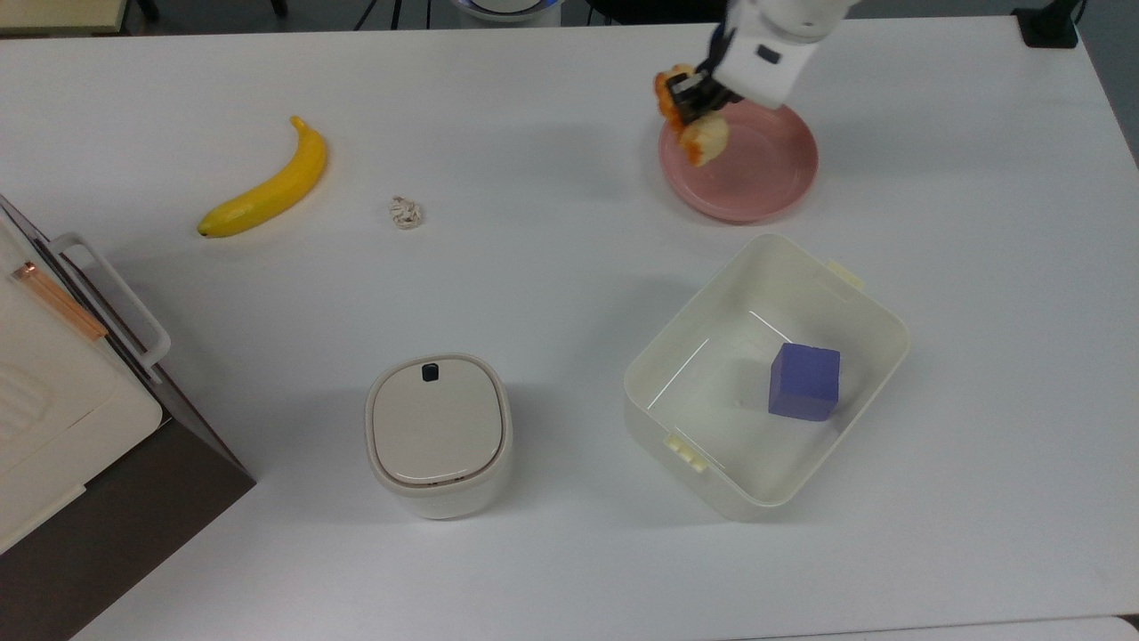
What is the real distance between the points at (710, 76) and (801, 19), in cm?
13.1
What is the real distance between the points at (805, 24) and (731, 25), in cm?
6.8
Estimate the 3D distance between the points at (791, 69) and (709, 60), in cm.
10.6
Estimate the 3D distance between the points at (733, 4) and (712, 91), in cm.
11.3
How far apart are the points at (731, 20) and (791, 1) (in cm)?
6.4
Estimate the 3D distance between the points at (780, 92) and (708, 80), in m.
0.112
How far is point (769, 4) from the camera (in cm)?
64.1
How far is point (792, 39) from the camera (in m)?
0.657
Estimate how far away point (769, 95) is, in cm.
66.5
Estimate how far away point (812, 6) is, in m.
0.620
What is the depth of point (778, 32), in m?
0.655
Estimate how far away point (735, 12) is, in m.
0.672
